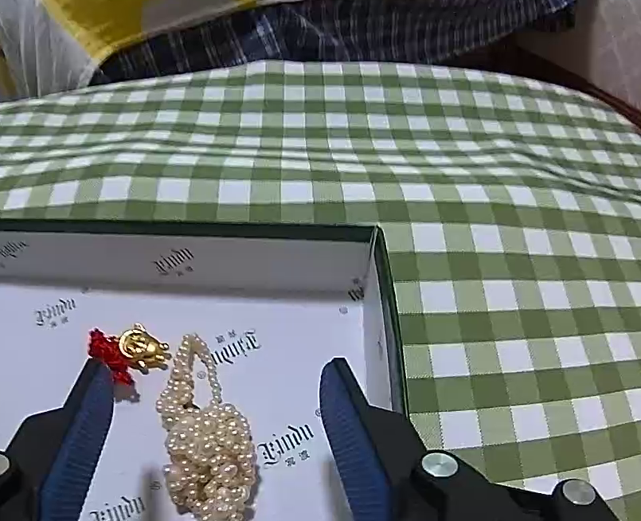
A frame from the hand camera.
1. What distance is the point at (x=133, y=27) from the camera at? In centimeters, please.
That's 38.9 cm.
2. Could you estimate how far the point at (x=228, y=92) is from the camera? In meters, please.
Estimated at 0.332 m.
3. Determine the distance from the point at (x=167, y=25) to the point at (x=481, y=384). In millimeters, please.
Somewhere around 413 mm.
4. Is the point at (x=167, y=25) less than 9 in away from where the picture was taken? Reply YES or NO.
NO.
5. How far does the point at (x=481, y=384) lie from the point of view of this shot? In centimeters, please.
Depth: 17.5 cm.
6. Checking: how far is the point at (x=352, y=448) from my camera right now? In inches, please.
Approximately 3.8 in.
